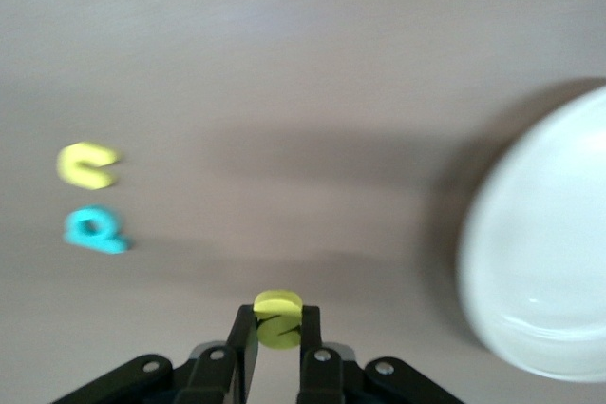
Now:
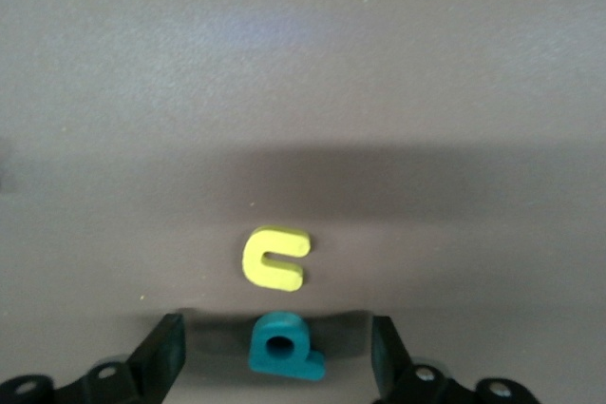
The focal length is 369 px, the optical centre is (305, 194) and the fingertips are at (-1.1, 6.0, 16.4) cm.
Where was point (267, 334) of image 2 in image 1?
[78, 217]
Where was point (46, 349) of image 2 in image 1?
out of view
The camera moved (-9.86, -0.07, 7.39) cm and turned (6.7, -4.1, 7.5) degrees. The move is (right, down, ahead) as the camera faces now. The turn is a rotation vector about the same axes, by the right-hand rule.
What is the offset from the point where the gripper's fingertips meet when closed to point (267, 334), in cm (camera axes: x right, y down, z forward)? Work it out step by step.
Match in image 1: (78, 217)
Lens distortion: small
With the camera's turn undone = (78, 217) rotated by (-6.7, 4.1, -7.5) degrees = (117, 286)
Shift in x = 117 - 267 = -150 px
Pixels from centre = 117 - 305 = -188 px
Depth = (focal length * move right - pixels from centre * move ahead) / shift = (369 * (-9.86) - (-188) * 7.39) / (-150) = (-3638.34 - (-1389.32)) / (-150) = -2249.02 / (-150) = 15.0 cm
Right of the camera = (x - centre x) * depth / focal length = (267 - 305) * 15.0 / 369 = -1.5 cm
Down from the camera = (y - centre y) * depth / focal length = (334 - 194) * 15.0 / 369 = 5.7 cm
Offset = (right, down, depth) - fingertips = (-1.5, 5.7, 15.0) - (-1.1, 6.0, 16.4) = (-0.4, -0.3, -1.4) cm
Would the fingertips close on that exact spot? yes
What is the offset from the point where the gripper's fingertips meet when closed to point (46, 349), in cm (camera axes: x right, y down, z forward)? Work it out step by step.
Match in image 1: out of view, so can't triangulate
Depth by eye ~ 15.6 cm
Right of the camera ~ -11.1 cm
Down from the camera ~ 6.6 cm
Offset = (right, down, depth) - fingertips = (-11.1, 6.6, 15.6) - (-1.1, 6.0, 16.4) = (-10.0, 0.6, -0.8) cm
Would the fingertips close on that exact spot? no
